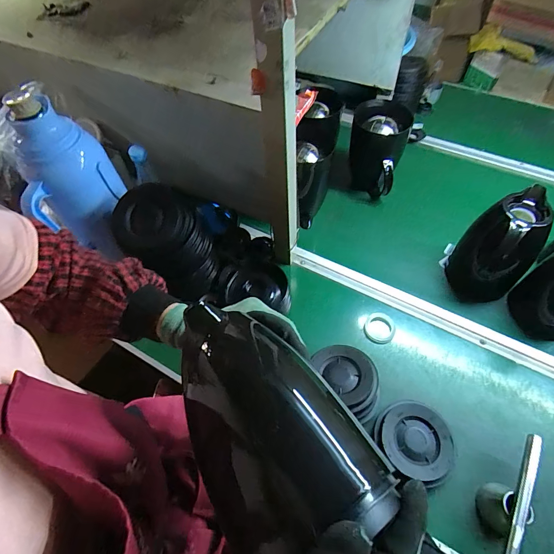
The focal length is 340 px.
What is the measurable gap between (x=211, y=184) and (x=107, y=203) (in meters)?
0.26

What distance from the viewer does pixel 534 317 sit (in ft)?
1.98

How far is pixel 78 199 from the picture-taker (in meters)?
0.54

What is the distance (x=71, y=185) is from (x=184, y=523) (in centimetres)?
49.5

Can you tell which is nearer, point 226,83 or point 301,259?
point 226,83

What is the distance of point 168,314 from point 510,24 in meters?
2.13

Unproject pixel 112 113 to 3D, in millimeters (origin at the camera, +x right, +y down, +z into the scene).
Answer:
(-350, -348, 714)

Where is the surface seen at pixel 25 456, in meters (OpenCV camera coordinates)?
(-0.139, 0.099, 0.186)

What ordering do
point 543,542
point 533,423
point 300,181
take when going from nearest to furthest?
point 543,542 → point 533,423 → point 300,181

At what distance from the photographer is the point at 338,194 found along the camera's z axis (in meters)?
0.84

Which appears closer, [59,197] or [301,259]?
[59,197]

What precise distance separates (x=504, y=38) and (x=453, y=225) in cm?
160.3

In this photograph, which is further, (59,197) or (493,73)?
(493,73)

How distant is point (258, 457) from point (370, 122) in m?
0.69

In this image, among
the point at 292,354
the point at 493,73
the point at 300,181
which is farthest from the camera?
the point at 493,73

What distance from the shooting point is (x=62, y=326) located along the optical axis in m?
0.37

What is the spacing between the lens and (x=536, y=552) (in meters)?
0.45

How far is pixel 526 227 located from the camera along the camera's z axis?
1.696 feet

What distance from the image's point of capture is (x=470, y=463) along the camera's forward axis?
51.2 centimetres

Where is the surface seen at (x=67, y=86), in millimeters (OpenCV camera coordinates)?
(-441, -402, 710)

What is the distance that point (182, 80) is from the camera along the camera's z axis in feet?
1.84

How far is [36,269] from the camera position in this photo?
331mm

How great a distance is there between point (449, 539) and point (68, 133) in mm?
800
